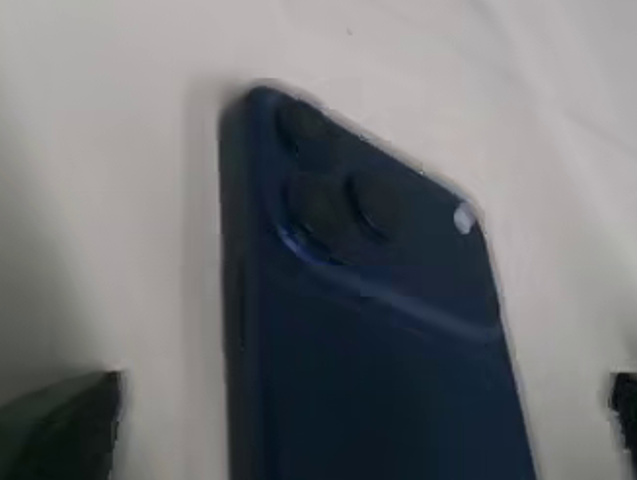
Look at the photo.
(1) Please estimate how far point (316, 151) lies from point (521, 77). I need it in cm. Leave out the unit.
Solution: 16.8
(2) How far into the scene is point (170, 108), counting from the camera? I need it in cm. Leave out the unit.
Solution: 14.2
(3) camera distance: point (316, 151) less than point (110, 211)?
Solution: no
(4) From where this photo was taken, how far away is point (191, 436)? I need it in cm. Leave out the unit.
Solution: 10.8
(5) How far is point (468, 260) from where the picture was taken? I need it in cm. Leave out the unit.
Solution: 17.1
